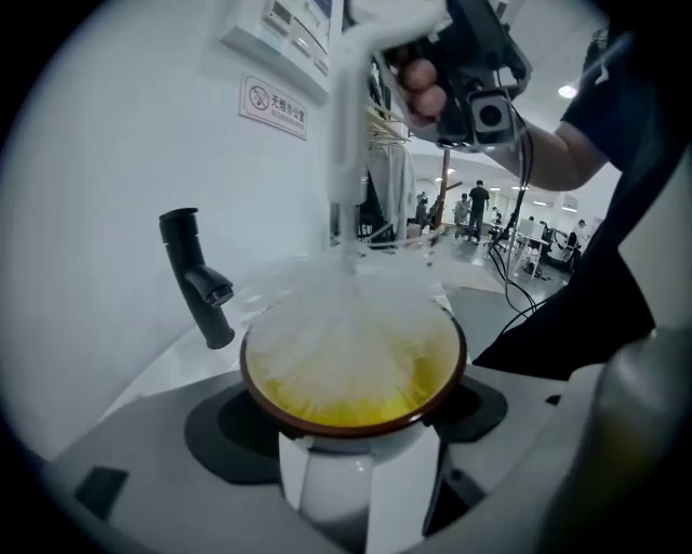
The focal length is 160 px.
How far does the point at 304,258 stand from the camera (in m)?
0.51

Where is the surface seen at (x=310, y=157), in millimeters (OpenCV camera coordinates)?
(-124, -396, 456)

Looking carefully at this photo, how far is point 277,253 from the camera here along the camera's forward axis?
41.1 cm

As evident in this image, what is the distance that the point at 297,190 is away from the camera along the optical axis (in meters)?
0.44

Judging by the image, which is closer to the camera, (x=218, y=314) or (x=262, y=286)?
(x=218, y=314)

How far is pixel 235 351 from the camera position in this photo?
192 millimetres

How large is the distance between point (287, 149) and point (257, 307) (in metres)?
0.41

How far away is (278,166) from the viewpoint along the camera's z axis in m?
0.35

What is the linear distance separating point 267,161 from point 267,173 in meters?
0.03

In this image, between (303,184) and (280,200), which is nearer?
(280,200)

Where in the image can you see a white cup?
(357,476)

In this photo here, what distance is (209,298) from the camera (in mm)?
111

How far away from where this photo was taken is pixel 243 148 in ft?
0.82

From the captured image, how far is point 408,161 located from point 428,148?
3689 mm

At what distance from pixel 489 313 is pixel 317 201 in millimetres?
1836

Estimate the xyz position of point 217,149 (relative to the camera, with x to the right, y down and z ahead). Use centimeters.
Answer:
(-23.6, -23.3, 20.1)

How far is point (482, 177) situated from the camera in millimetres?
2685

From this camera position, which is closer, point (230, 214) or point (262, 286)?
point (230, 214)
